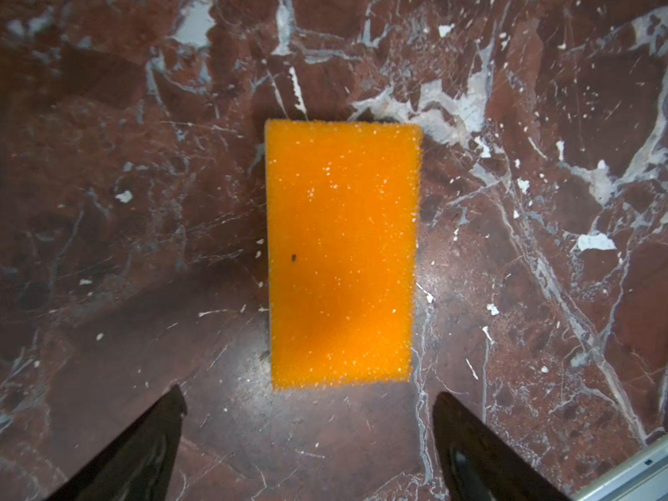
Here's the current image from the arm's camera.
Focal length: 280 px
the orange rectangular sponge physical width - 6.8 centimetres
depth reading for the orange rectangular sponge - 12.2 centimetres
est. length of the orange rectangular sponge - 11.1 centimetres
